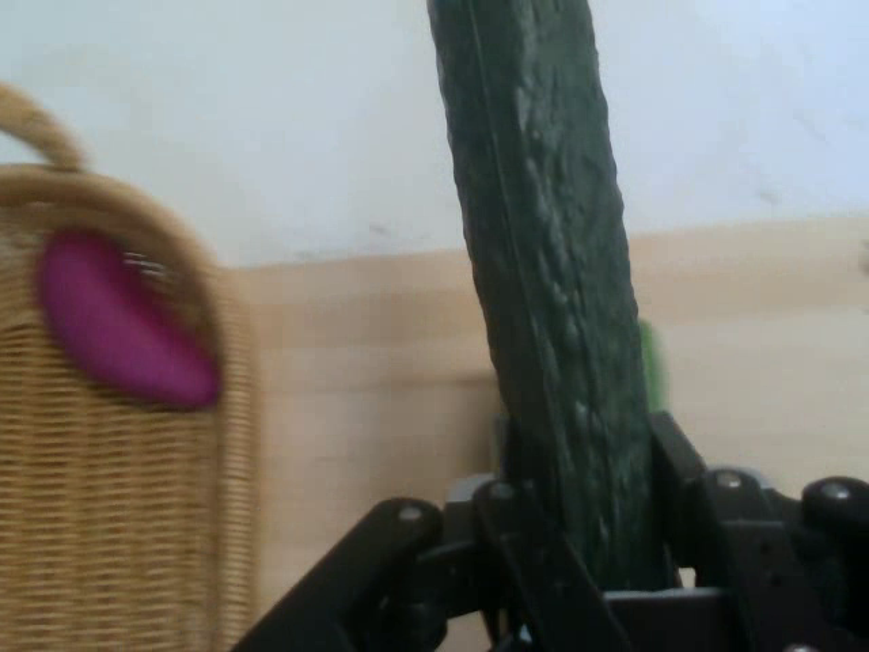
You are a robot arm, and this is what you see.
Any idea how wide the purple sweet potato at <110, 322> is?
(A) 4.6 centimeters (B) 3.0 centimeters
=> (A) 4.6 centimeters
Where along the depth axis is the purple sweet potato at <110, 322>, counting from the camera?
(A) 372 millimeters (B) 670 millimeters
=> (A) 372 millimeters
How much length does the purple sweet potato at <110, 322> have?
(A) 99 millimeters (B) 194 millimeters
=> (A) 99 millimeters
